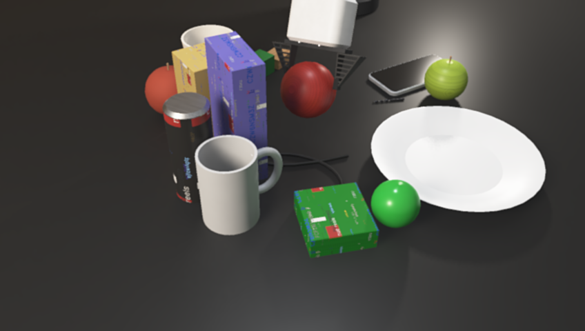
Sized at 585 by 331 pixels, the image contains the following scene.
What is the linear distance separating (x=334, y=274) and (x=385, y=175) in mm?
160

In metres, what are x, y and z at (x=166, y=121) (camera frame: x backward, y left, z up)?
(-0.610, 0.140, 0.050)

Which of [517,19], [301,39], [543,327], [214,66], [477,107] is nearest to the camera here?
[543,327]

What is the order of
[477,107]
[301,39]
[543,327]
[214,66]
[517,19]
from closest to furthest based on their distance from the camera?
[543,327]
[214,66]
[301,39]
[477,107]
[517,19]

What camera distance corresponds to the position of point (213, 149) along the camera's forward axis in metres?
0.636

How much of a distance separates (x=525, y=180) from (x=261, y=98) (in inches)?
13.89

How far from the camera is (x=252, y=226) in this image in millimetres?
649

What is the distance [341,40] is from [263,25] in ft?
1.355

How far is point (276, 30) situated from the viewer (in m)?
1.057

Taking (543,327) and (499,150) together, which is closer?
(543,327)

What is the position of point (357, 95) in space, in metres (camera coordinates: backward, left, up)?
(-0.879, -0.105, 0.113)

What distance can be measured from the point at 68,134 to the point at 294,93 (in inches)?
13.31

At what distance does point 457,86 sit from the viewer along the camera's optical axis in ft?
2.734

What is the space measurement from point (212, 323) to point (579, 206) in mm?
472

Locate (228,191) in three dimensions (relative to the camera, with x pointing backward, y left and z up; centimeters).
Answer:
(-59.7, 7.0, -2.8)

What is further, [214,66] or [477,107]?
[477,107]

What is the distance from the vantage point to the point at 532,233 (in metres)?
0.648

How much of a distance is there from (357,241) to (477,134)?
289 millimetres

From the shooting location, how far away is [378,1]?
112.6cm

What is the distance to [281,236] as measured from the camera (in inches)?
25.17

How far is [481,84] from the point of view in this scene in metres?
0.910

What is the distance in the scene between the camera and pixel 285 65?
0.775 metres
